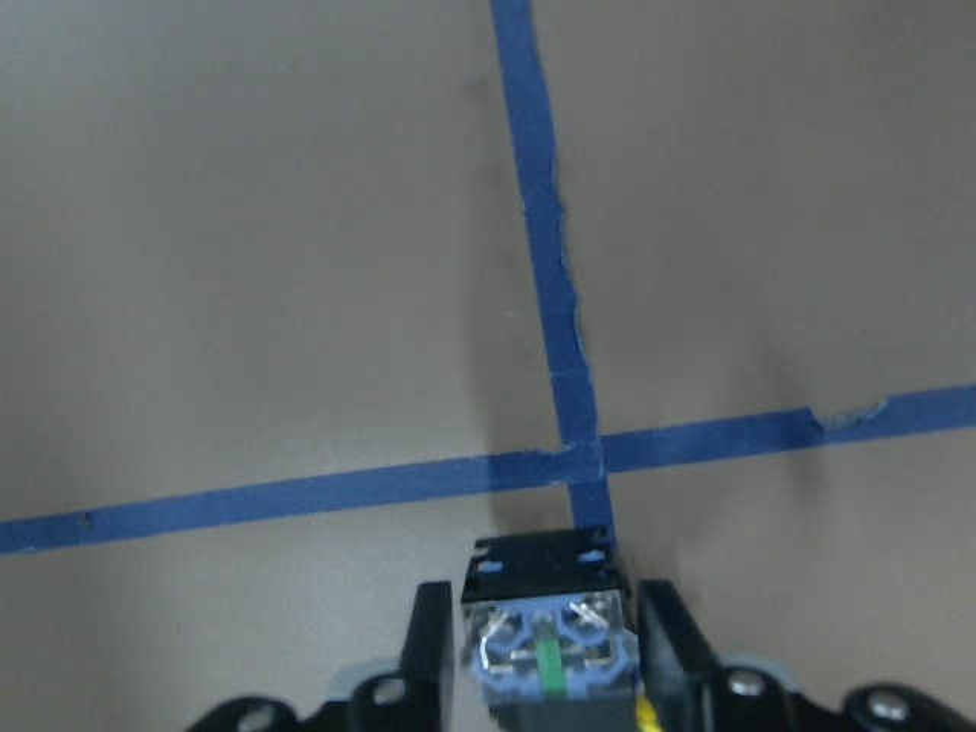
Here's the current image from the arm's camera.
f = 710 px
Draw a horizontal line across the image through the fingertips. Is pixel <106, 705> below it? Yes.
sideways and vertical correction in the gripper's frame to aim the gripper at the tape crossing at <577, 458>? Go 0.9cm to the right and 3.4cm up.
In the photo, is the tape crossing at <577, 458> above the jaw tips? Yes.
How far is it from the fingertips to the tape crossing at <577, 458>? Something like 3.9cm.
